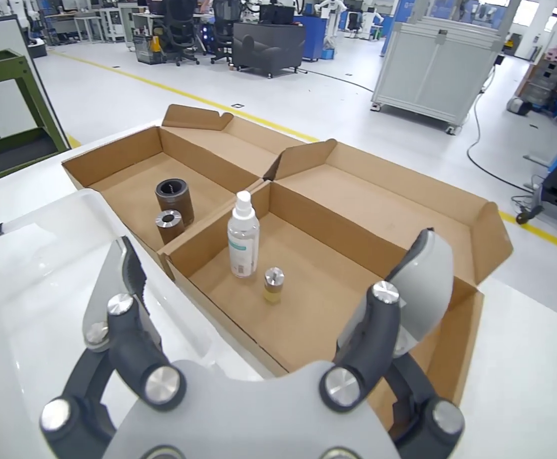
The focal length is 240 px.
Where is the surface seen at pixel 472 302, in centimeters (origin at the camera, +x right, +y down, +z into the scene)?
(22.5, 8.5, 28.0)

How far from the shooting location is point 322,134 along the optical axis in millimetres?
1889

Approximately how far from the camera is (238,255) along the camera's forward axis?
12.05 inches

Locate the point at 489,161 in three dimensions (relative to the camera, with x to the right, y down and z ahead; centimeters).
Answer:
(157.9, -50.7, 175.1)

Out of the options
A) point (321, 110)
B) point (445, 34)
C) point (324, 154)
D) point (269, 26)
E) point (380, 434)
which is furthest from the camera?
point (269, 26)

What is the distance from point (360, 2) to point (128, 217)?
664.3 centimetres

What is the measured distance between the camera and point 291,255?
38.0 cm

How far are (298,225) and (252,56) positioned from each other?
335.4 cm

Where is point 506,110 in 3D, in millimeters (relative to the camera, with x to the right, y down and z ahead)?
(2694, -1395, 2669)

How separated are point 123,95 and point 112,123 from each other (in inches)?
29.14

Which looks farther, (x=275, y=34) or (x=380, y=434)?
(x=275, y=34)

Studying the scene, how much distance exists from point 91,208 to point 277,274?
0.924 feet

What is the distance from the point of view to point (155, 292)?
0.319 meters

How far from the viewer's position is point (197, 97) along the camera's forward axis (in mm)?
2372

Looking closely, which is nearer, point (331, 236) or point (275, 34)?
point (331, 236)

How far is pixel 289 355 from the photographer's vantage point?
0.281 m

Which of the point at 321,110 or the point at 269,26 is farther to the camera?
the point at 269,26

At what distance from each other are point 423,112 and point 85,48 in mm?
5793

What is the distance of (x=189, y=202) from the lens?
15.09 inches

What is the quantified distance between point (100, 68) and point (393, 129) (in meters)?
3.891

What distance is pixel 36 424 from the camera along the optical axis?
210 mm

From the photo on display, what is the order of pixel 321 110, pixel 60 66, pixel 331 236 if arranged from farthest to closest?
1. pixel 60 66
2. pixel 321 110
3. pixel 331 236

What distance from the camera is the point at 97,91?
7.843 feet
